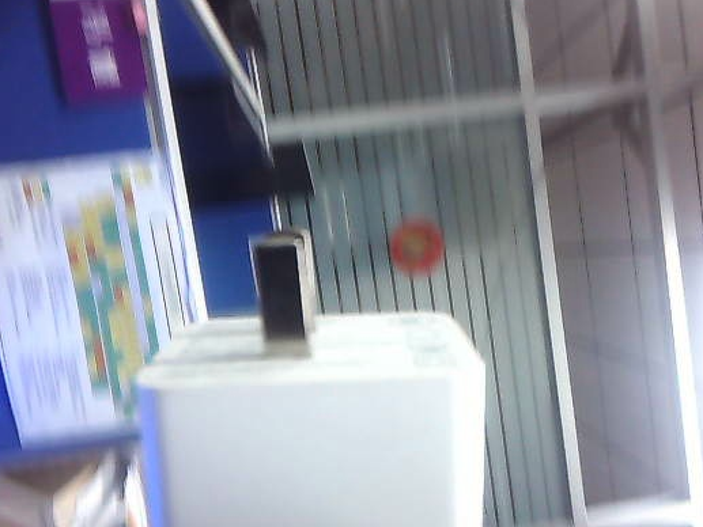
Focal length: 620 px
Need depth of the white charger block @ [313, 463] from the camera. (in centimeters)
Approximately 8.4cm.

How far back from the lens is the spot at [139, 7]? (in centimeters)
Approximately 64.6cm.

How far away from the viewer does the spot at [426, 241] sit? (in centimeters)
Approximately 172.1cm.

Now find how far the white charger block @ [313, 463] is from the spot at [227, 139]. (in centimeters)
Approximately 114.9cm.

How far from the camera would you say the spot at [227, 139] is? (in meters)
Approximately 1.181m.

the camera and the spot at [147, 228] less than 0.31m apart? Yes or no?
No.

